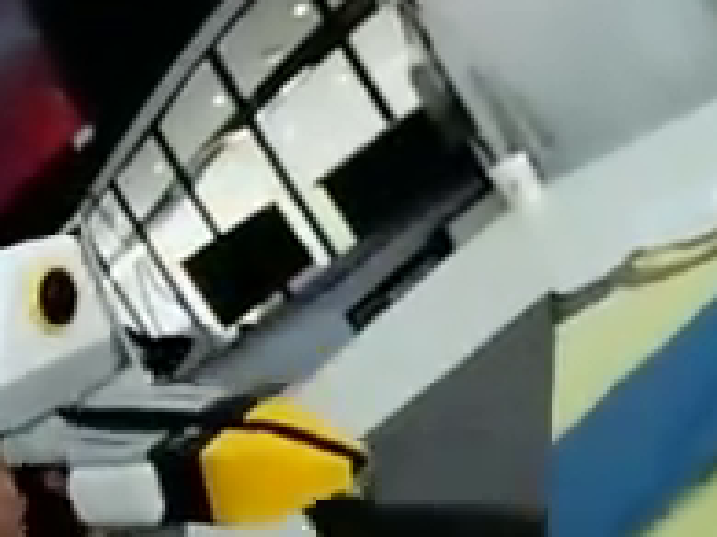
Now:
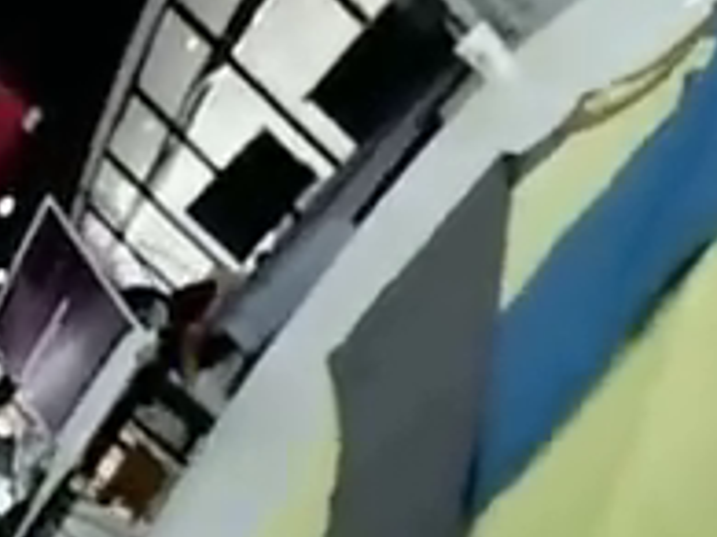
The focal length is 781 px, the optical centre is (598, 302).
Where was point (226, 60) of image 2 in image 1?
[247, 124]
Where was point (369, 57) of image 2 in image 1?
[386, 156]
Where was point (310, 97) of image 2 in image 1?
[321, 182]
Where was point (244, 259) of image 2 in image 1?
[228, 325]
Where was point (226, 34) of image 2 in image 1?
[253, 98]
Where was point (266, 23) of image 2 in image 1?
[293, 98]
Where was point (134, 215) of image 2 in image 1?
[124, 252]
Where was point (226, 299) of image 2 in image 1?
[204, 360]
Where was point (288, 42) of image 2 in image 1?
[310, 121]
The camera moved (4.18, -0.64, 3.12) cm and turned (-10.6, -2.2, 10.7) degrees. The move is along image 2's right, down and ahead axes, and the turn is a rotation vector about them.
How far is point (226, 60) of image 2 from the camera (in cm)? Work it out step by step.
In image 1: (247, 124)
Lens distortion: too large to triangulate
Depth ≈ 444.6 cm
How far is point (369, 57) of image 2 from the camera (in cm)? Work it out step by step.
In image 1: (386, 156)
Lens distortion: too large to triangulate
Depth ≈ 389.2 cm
